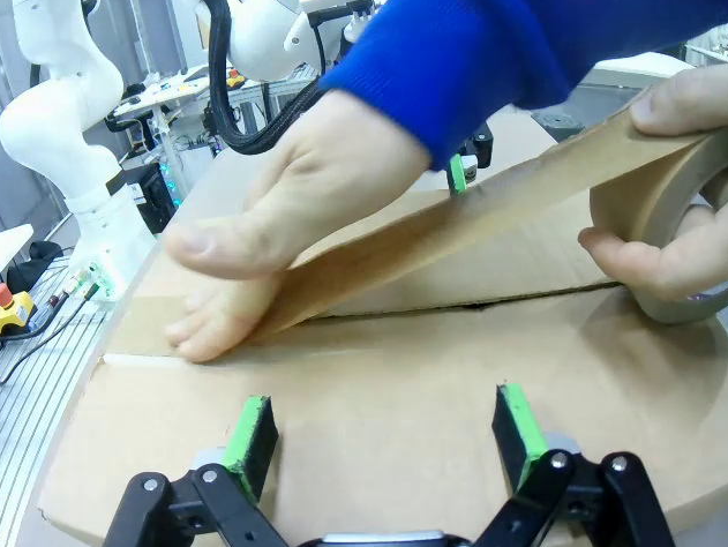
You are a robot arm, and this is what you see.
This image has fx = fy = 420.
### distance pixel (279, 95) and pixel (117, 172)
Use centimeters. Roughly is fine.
150 cm.

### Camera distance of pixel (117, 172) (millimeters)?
579 mm.

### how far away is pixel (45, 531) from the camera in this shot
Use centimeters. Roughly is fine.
21 cm.

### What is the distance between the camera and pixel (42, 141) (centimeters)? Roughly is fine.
43 cm.

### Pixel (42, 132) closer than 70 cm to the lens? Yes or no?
Yes.

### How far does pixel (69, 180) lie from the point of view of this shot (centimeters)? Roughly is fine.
51 cm.

